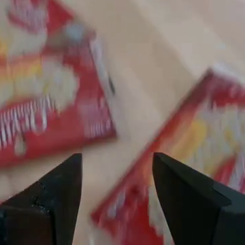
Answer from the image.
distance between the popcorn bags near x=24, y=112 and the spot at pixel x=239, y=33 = 0.216 m.
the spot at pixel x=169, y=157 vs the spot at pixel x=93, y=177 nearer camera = The spot at pixel x=169, y=157.
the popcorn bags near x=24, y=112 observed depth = 0.180 m.
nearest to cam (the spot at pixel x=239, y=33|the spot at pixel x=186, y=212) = The spot at pixel x=186, y=212.
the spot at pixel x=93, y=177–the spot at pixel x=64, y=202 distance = 0.107 m.
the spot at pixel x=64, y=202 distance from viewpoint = 0.069 m.
